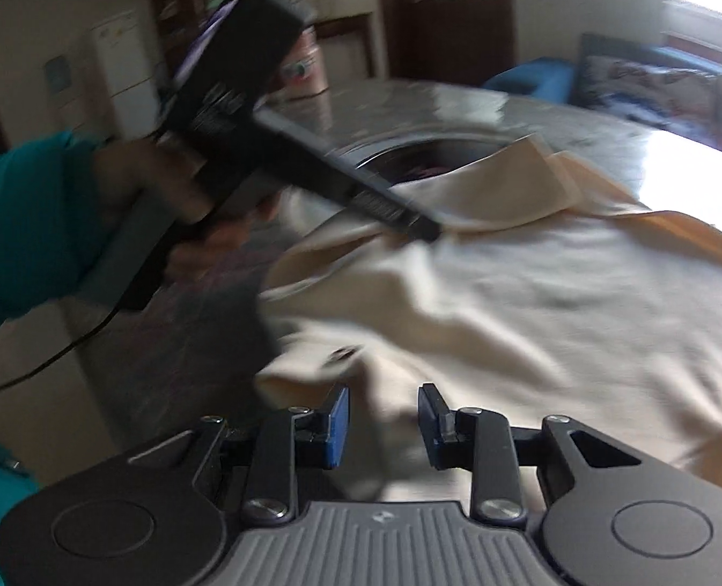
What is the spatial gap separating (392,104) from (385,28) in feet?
6.684

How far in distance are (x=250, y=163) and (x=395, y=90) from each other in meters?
0.598

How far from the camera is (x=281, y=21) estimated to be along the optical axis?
135mm

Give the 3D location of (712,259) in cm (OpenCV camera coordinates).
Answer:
(27.6, -2.8, 22.2)

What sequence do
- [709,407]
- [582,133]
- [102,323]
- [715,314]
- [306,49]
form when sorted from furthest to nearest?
1. [306,49]
2. [582,133]
3. [102,323]
4. [715,314]
5. [709,407]

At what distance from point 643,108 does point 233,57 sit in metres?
1.729

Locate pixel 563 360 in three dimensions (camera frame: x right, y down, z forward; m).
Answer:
(0.107, 0.036, 0.191)

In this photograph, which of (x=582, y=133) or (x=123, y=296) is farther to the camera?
(x=582, y=133)

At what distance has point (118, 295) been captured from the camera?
20.0 centimetres

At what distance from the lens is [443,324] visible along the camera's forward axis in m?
0.217

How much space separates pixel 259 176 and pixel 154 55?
4.609 m

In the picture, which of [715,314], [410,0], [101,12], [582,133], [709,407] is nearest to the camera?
[709,407]

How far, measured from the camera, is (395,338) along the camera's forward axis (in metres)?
0.217

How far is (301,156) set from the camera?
0.558 feet

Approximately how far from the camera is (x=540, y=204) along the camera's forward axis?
0.292m

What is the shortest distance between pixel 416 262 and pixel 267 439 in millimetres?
186

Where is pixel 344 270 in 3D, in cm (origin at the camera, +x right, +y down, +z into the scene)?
(-1.0, -1.4, 24.4)

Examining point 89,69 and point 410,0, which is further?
point 89,69

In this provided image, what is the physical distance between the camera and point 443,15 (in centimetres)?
200.2

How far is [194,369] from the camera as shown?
23.0cm

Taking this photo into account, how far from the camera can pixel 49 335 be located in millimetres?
283

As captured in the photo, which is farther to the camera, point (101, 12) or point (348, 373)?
point (101, 12)

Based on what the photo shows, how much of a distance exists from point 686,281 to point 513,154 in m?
0.179
